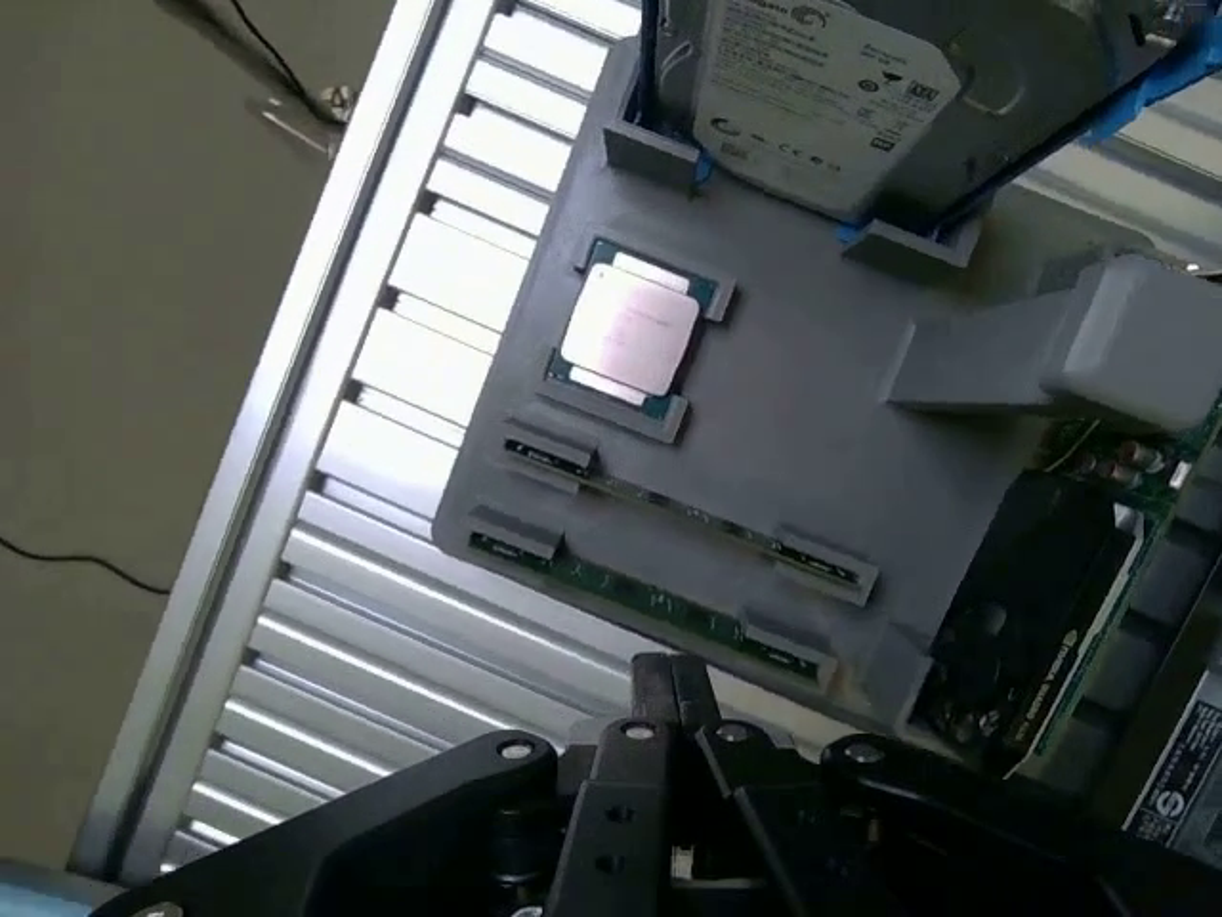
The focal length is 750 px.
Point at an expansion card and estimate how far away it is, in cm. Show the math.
Position in the image: (1041, 575)
Endpoints: (991, 527), (1127, 597)
Size in pixels = √((1127 - 991)² + (597 - 527)²) = 153 px
Real size ≈ 5.0 cm
Depth = focal length × real size / size in pixels = 750 × 5.0 / 153 = 24.5 cm
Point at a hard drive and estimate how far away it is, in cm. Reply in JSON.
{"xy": [821, 88], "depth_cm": 19.0}
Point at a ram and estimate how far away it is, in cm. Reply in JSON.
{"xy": [650, 598], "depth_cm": 28.1}
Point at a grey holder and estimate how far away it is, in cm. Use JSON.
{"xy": [800, 411], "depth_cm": 28.4}
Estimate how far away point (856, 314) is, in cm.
28.0
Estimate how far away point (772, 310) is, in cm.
28.2
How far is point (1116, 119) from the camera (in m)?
0.155
